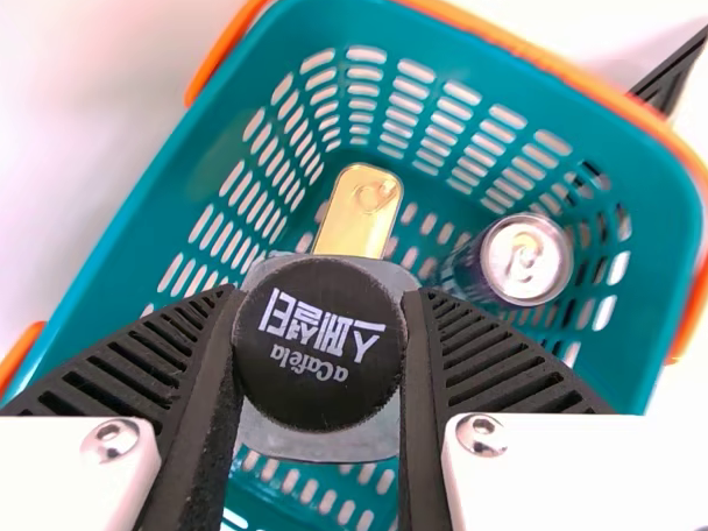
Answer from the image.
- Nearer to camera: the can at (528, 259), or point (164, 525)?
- point (164, 525)
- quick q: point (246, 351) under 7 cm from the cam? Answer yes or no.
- no
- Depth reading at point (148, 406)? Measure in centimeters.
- 8.0 cm
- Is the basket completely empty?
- No, it has items inside.
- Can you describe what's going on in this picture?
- A gripper with black ribbed fingers holds a container with a round black top printed with white lettering, above a teal plastic basket with slotted sides and an orange rim. Inside the basket are a metal can with a pull tab and a flat, gold-colored tin with rounded ends. The basket sits on a white surface.
